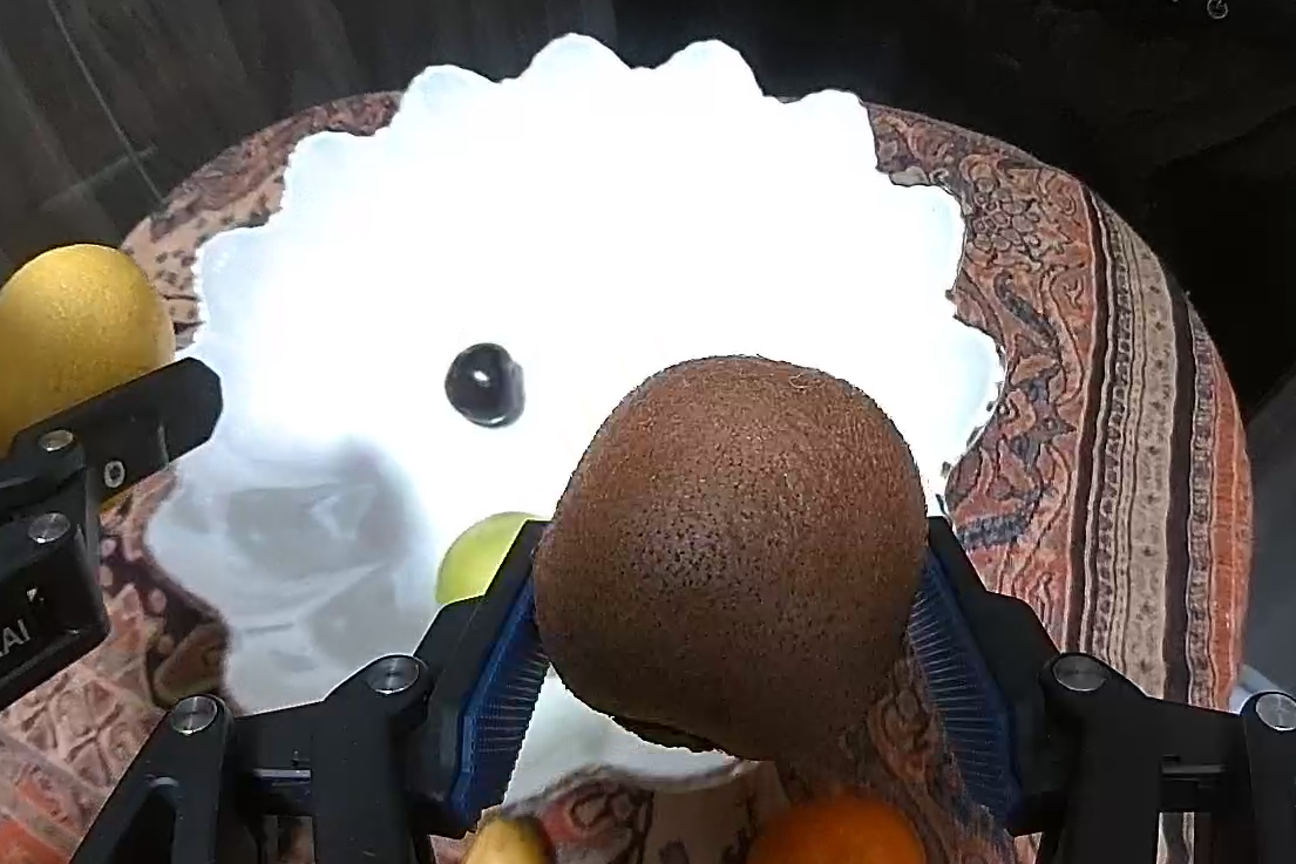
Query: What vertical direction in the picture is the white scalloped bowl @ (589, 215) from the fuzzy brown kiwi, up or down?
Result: up
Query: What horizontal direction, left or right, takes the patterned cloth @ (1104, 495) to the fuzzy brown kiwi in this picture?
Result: left
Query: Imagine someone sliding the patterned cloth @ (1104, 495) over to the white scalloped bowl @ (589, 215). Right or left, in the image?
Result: left
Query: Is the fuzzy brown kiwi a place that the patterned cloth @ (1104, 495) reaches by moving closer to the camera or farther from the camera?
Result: closer
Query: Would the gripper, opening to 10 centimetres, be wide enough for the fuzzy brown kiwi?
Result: yep
